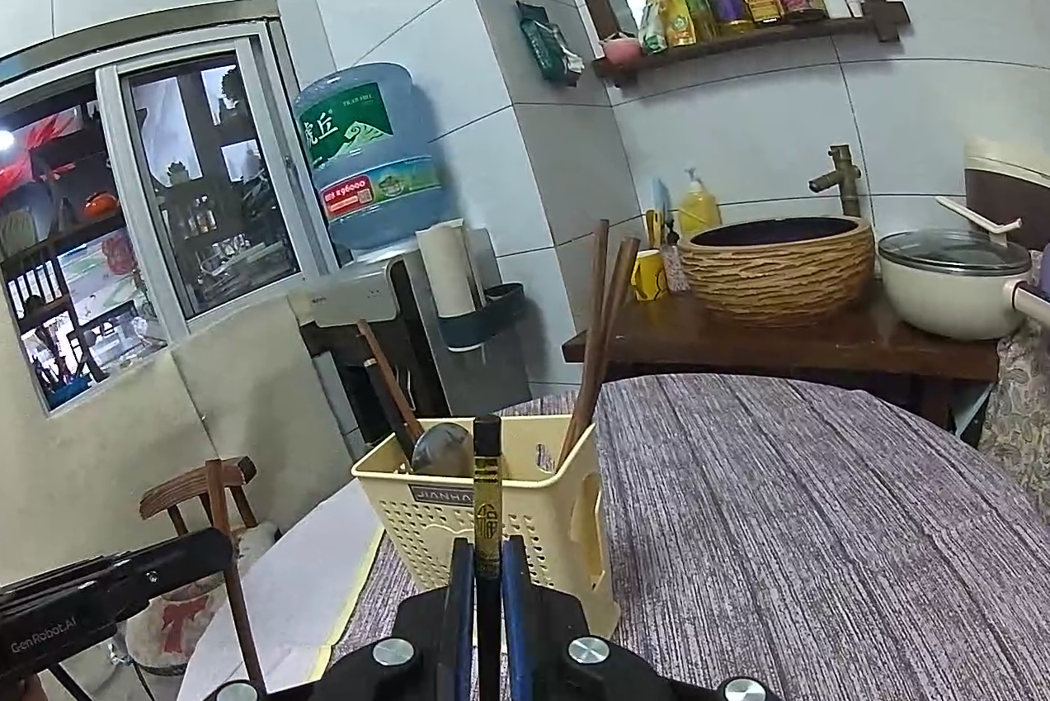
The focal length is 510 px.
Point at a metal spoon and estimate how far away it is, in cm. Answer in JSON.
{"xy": [444, 447], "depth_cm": 29.2}
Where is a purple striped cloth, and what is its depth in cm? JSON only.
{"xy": [815, 549], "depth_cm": 31.9}
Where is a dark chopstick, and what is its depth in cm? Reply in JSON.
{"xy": [384, 395], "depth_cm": 34.5}
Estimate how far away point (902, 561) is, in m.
0.267
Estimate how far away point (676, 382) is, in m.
0.654
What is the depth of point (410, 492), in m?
0.290
